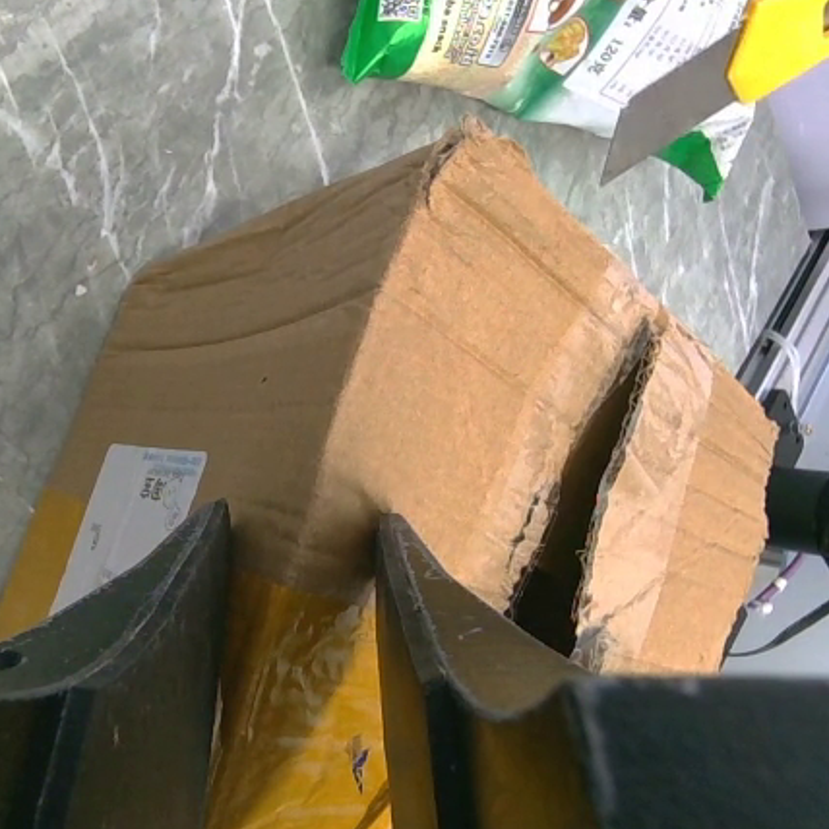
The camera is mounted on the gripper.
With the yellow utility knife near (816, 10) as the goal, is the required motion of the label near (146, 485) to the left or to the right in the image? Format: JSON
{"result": "right"}
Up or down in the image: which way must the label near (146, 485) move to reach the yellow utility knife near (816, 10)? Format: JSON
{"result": "up"}
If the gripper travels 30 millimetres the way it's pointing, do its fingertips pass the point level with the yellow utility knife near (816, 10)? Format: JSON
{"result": false}
